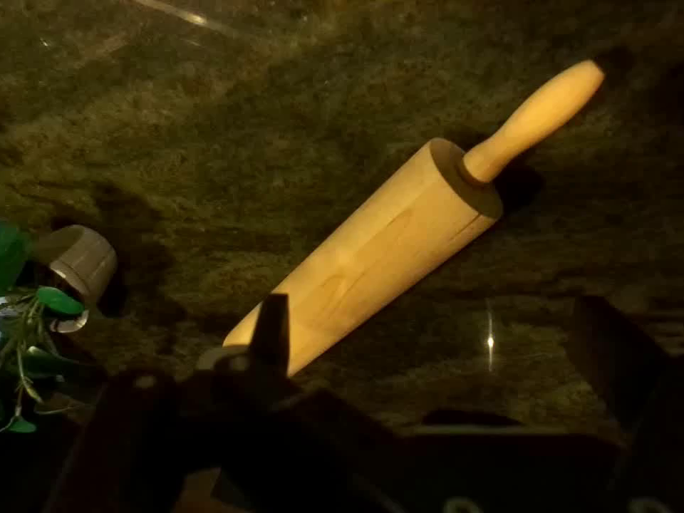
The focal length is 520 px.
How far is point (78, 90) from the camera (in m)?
0.387
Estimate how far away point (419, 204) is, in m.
0.298
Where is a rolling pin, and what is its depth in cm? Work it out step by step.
Pixel: (433, 207)
Opposite edges: (402, 166), (463, 247)
Size in the image = √((463 - 402)² + (247 - 166)²) = 101 px
Actual size ≈ 6.0 cm
Distance from the camera = focal length · actual size / size in the image = 520 · 6.0 / 101 = 30.9 cm
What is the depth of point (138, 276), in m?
0.483
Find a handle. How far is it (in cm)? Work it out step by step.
Pixel: (553, 104)
Opposite edges: (520, 106), (546, 136)
Size in the image = √((546 - 520)² + (136 - 106)²) = 40 px
Actual size ≈ 2.1 cm
Distance from the camera = focal length · actual size / size in the image = 520 · 2.1 / 40 = 27.3 cm
